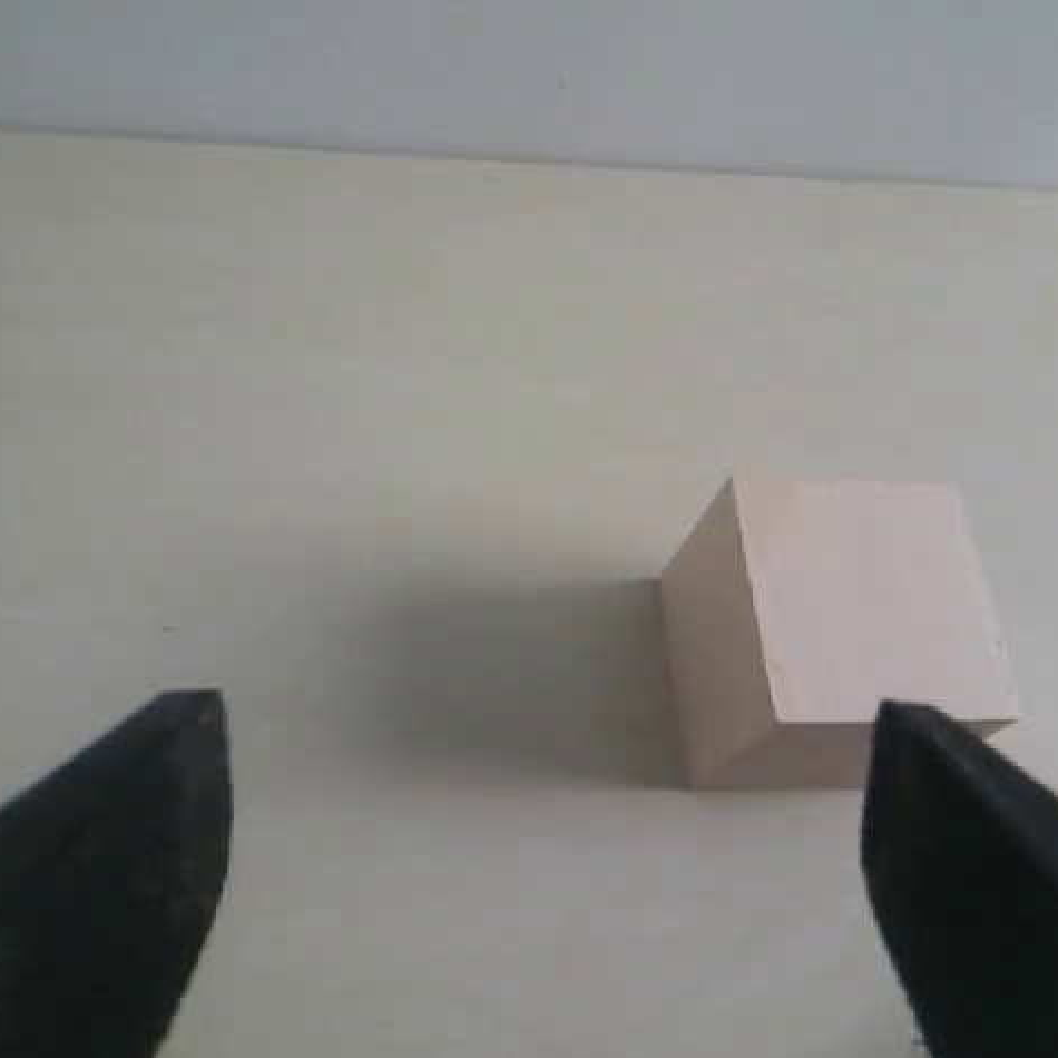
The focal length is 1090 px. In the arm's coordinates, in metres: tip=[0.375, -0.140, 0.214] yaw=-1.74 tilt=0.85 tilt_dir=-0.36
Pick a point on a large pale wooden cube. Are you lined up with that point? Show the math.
Large pale wooden cube: at (838, 631)
Going straight down, the gripper lands at: (382, 951)
Gap right in the picture ≈ 0.121 m
Gap up in the picture ≈ 0.084 m
Picture right, in the arm's axes = (cos(yaw), sin(yaw)) = (cos(-1.74), sin(-1.74)) = (-0.168, -0.986)
Picture up, in the arm's axes = (-sin(yaw), cos(yaw)) = (0.986, -0.168)
Move = gap right × picture right + gap up × picture up = 0.121 × (-0.168, -0.986) + 0.084 × (0.986, -0.168) = (0.062, -0.133) m
Target = tip + move = (0.375, -0.140) + (0.062, -0.133) = (0.437, -0.273) m
Distance to move = √(0.062² + (-0.133)²) = 0.147 m
Lined up (within 0.02 m)? 0.147 ≥ 0.02, so no
